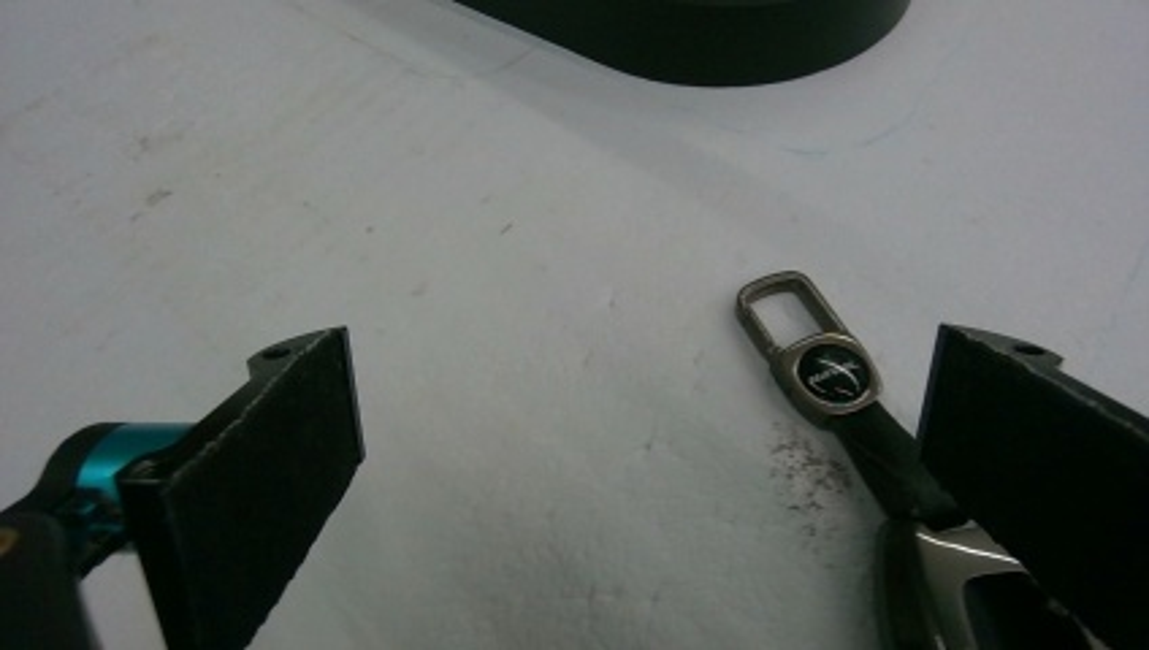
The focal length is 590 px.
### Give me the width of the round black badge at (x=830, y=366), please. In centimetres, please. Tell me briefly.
The round black badge at (x=830, y=366) is roughly 1.5 cm across.

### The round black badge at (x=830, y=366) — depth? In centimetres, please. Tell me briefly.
The estimated depth of the round black badge at (x=830, y=366) from the camera is 13.8 cm.

